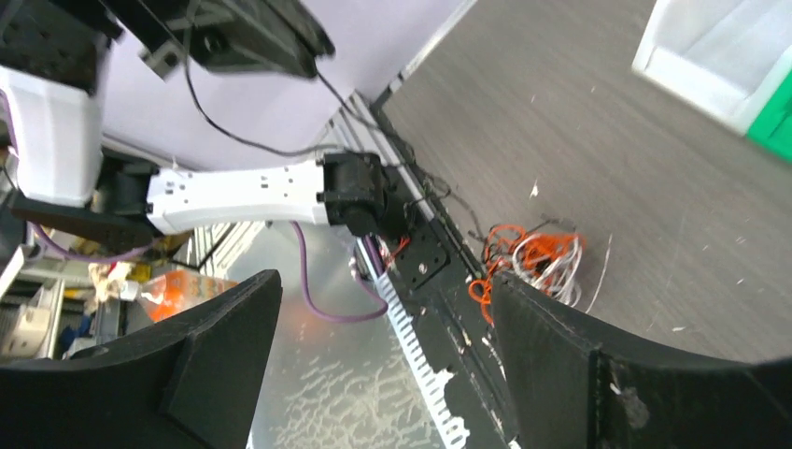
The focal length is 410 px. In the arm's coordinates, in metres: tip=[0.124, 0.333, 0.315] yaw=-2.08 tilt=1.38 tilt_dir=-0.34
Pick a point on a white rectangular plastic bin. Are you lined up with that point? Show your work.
White rectangular plastic bin: pixel (714, 53)
Spot straight below the gripper: (605, 361)
Error right in the image: about 0.154 m
Error up in the image: about 0.259 m
Image right, in the arm's axes = (cos(yaw), sin(yaw)) = (cos(-2.08), sin(-2.08)) = (-0.487, -0.873)
Image up, in the arm's axes = (-sin(yaw), cos(yaw)) = (0.873, -0.487)
Move = error right * image right + error up * image up = 0.154 * (-0.487, -0.873) + 0.259 * (0.873, -0.487) = (0.151, -0.261) m
New position = tip + move = (0.124, 0.333) + (0.151, -0.261) = (0.275, 0.072) m
Distance to move = sqrt(0.151^2 + (-0.261)^2) = 0.302 m
Lined up (within 0.02 m)? 0.302 >= 0.02, so no
